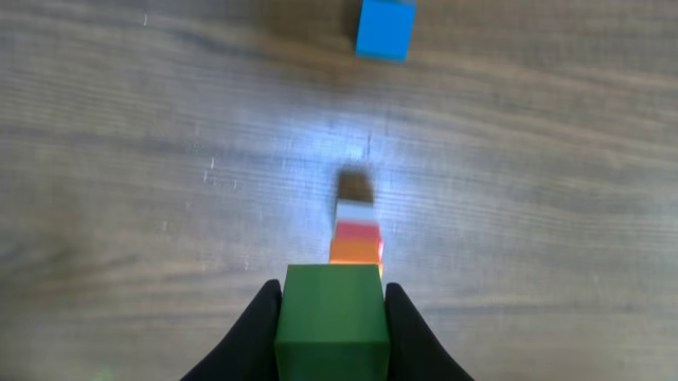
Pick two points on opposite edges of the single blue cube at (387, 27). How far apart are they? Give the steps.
Physical size ≈ 2.7 cm
Edges: (358, 24), (411, 31)
Size in pixels = √((411 - 358)² + (31 - 24)²) = 53 px
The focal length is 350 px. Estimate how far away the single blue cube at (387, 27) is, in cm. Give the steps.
Depth = focal length · physical size / size in pixels = 350 · 2.7 / 53 = 17.8 cm
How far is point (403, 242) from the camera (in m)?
0.246
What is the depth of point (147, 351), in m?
0.289
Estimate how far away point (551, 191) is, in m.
0.231
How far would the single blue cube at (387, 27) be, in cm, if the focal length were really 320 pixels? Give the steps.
Depth = focal length · physical size / size in pixels = 320 · 2.7 / 53 = 16.3 cm
